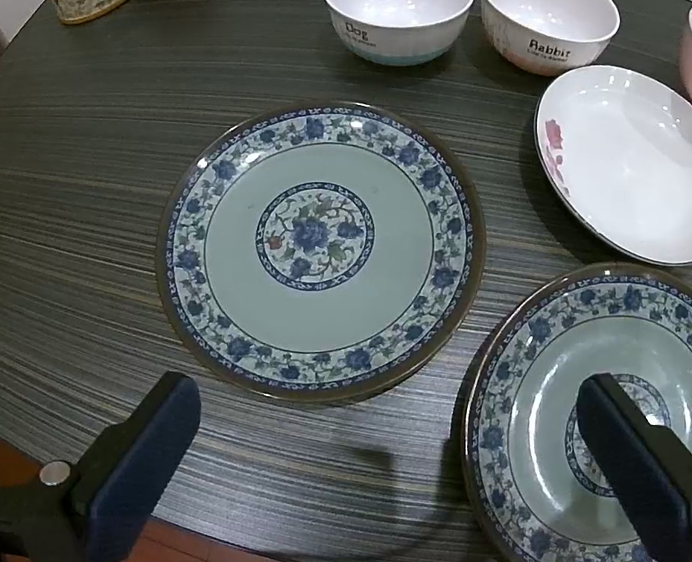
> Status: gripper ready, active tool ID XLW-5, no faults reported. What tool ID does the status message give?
The active tool ID is XLW-5.
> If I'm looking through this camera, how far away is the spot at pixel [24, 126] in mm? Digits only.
359
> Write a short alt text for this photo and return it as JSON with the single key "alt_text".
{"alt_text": "Plates and bowls on a dark striped table, seen between two dark gripper fingers"}
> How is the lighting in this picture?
The scene is lit well enough to see clearly, with bright reflections on the glossy dishes.
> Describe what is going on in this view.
Several dishes are set out on a dark table with fine streaks, including two with blue floral borders, a white plate with a pink flower design, and bowls along the top edge. Two dark gripper fingers reach in from the lower corners, and nothing is held between them.
